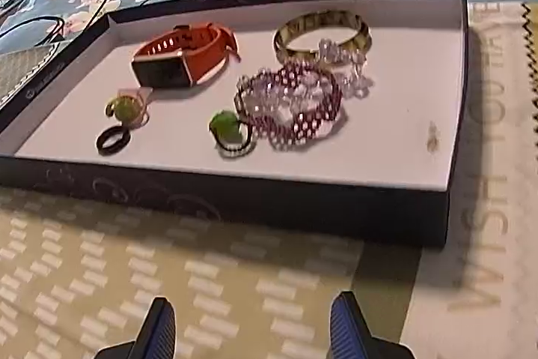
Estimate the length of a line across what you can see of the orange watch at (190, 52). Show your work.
Actual span ≈ 7.2 cm
Opposite edges: (137, 80), (231, 32)
Apparent span = sqrt((231 - 137)^2 + (80 - 32)^2) = 106 px
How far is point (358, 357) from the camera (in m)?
0.096
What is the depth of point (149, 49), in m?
0.325
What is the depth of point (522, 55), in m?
0.226
